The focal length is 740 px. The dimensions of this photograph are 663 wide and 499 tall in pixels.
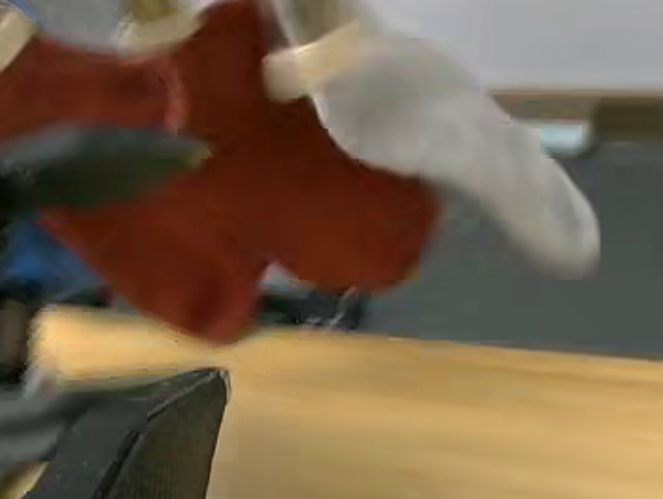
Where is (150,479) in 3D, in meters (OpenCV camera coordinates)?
(-0.018, 0.024, 0.076)

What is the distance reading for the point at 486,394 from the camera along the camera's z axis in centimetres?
33.5

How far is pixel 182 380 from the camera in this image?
97mm

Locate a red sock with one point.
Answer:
[221,178]

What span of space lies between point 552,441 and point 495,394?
35 mm

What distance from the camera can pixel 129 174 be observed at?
0.208m

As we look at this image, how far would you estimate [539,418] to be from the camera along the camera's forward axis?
31.8cm

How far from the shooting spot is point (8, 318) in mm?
229

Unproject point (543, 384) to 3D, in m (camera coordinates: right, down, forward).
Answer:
(0.097, 0.062, 0.326)

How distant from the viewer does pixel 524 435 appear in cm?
31.7

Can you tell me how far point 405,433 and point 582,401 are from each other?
8.4 centimetres

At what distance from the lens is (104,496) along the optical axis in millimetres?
68

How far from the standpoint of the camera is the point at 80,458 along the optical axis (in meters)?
0.073
